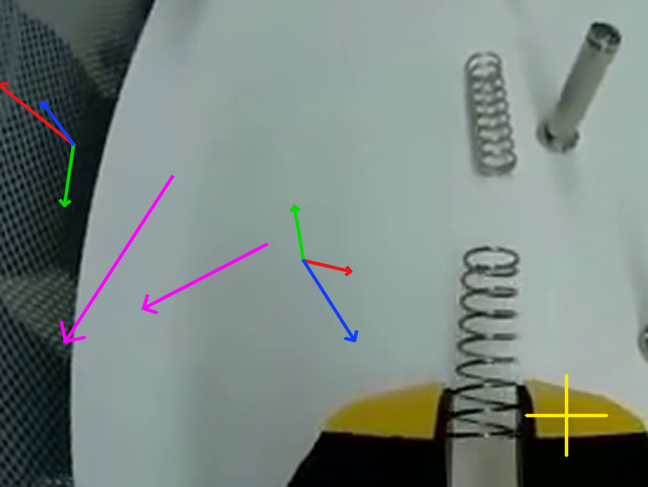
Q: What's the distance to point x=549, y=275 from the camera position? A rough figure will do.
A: about 16 centimeters
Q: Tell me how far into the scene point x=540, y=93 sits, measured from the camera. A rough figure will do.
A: about 19 centimeters
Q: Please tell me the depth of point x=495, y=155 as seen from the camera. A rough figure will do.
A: about 18 centimeters
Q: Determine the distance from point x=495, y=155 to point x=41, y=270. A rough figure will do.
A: about 20 centimeters
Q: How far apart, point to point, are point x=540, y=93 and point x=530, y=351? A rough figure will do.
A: about 11 centimeters
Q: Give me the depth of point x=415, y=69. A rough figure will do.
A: about 20 centimeters
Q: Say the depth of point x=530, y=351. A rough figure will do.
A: about 15 centimeters
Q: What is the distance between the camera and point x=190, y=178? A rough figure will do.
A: about 19 centimeters
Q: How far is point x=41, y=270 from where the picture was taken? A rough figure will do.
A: about 20 centimeters
